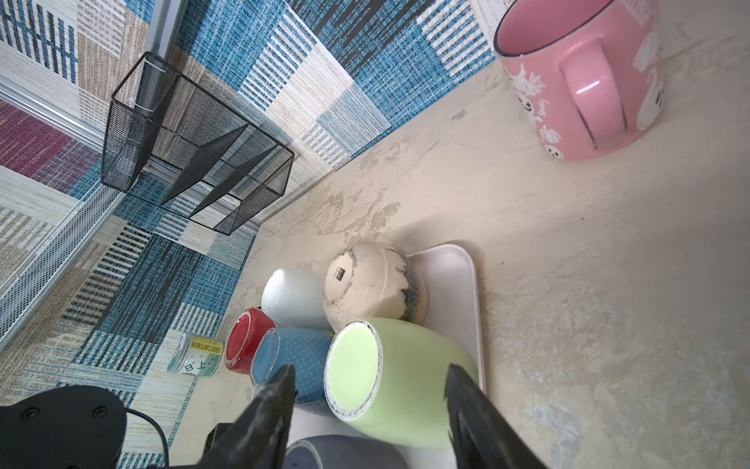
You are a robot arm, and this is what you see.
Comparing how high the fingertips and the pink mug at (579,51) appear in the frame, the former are lower.
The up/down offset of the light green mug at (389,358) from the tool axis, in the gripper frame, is 0.05 meters down.
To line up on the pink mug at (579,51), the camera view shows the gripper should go up.
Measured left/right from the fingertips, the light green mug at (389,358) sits 0.01 meters to the right.
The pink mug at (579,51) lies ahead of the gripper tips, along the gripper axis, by 0.12 meters.
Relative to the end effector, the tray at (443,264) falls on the right.
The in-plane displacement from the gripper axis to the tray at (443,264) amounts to 0.08 meters to the right and 0.07 meters down.
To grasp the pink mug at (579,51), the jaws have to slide right.
